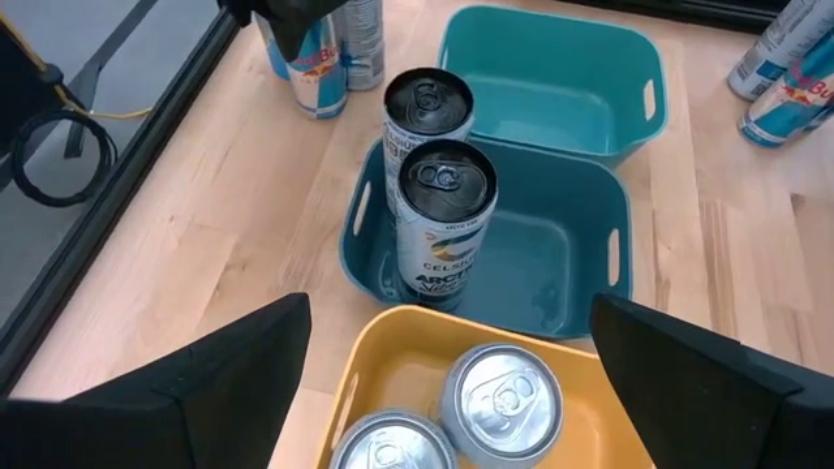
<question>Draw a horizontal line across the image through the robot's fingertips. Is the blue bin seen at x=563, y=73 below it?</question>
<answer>No.</answer>
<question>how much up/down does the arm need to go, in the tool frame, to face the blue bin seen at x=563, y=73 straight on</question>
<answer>Just 69 mm up.</answer>
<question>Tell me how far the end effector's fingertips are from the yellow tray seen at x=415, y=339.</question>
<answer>My estimate: 206 mm.</answer>
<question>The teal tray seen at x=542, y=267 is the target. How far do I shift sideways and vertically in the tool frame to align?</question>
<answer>In the gripper frame, pointing the fingers straight at the teal tray seen at x=542, y=267 calls for a shift of 98 mm right and 97 mm down.</answer>
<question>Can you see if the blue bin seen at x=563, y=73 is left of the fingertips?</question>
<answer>No</answer>
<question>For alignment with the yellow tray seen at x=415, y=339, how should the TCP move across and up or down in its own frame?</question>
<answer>The gripper should go 15 mm left and 118 mm down.</answer>
